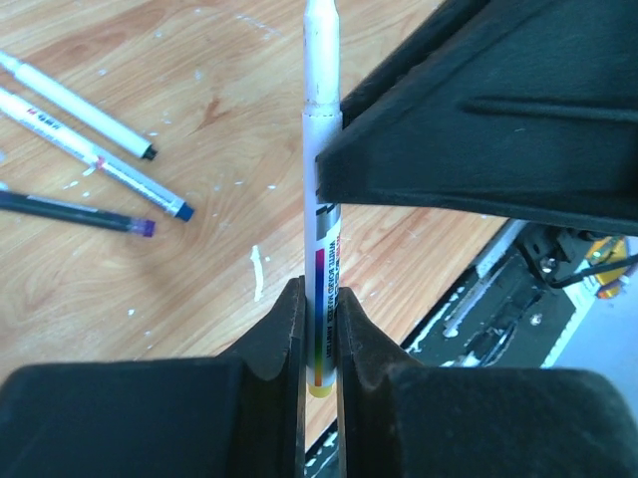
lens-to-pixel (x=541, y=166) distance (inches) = 3.2
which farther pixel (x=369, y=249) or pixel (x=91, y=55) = pixel (x=369, y=249)
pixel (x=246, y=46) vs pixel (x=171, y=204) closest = pixel (x=171, y=204)
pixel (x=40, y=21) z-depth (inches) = 7.8
